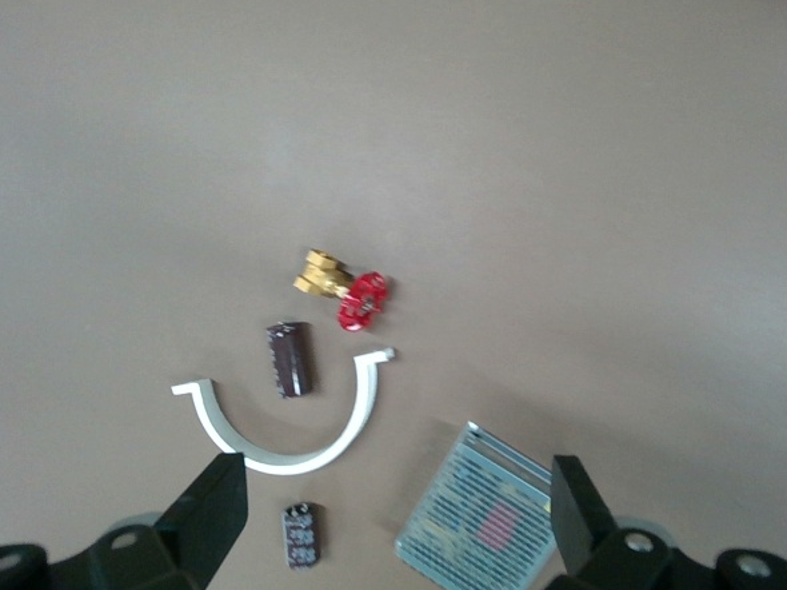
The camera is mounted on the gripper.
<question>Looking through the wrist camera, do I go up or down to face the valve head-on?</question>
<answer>up</answer>
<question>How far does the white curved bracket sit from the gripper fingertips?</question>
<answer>around 34cm</answer>
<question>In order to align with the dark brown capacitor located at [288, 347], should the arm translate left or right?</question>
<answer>left</answer>
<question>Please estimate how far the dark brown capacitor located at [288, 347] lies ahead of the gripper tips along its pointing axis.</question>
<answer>around 27cm</answer>
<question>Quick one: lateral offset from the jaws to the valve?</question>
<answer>8cm left</answer>
